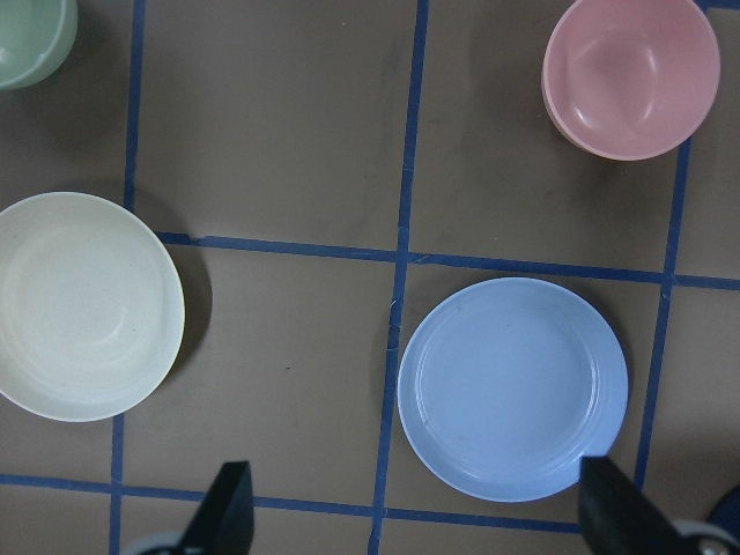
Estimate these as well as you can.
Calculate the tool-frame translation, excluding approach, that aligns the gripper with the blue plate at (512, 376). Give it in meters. 0.115 meters right, 0.062 meters down
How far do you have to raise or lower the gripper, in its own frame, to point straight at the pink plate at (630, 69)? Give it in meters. 0.207 meters up
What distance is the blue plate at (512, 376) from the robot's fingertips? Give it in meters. approx 0.349 meters
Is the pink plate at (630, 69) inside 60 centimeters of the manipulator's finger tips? yes
